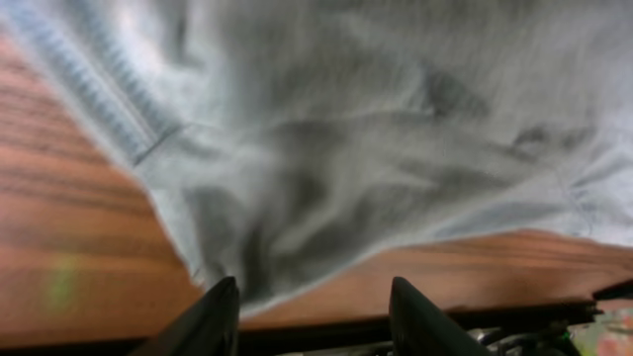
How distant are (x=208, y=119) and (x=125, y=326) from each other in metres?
0.147

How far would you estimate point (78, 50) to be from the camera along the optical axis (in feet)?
0.213

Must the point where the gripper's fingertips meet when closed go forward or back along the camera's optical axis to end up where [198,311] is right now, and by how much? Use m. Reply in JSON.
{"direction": "back", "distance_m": 0.025}

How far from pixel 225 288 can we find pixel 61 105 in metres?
0.058

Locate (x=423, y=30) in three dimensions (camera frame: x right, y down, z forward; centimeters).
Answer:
(2.7, -3.7, 8.0)

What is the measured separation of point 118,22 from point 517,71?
106 millimetres

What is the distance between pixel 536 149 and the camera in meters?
0.130

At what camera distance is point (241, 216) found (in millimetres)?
115

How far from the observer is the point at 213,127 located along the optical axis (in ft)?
0.281

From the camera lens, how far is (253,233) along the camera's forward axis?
4.82 inches

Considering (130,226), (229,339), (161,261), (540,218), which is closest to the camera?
(229,339)

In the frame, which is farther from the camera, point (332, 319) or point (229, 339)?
point (332, 319)

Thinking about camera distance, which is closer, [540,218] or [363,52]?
[363,52]

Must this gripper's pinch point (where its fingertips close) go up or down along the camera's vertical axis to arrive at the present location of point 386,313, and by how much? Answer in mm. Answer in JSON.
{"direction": "down", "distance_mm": 76}

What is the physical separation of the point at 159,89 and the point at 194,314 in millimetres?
52

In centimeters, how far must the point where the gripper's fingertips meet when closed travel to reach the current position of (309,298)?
10.7

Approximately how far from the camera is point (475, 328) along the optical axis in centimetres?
31.9

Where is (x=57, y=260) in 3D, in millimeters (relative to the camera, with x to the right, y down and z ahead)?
(-94, 29, 115)

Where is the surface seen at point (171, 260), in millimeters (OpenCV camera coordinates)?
(-60, 33, 131)

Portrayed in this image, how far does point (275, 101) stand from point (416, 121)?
0.151 ft

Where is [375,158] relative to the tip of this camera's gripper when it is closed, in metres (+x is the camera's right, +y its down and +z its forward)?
(0.021, -0.041, 0.015)

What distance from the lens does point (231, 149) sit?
93 millimetres

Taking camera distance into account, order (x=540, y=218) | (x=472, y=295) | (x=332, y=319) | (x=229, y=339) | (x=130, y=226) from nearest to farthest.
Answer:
(x=229, y=339)
(x=130, y=226)
(x=540, y=218)
(x=332, y=319)
(x=472, y=295)

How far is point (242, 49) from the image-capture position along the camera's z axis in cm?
7.2

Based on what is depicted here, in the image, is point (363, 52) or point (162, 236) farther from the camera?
point (162, 236)

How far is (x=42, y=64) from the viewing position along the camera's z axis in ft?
0.216

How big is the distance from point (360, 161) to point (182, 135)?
56mm
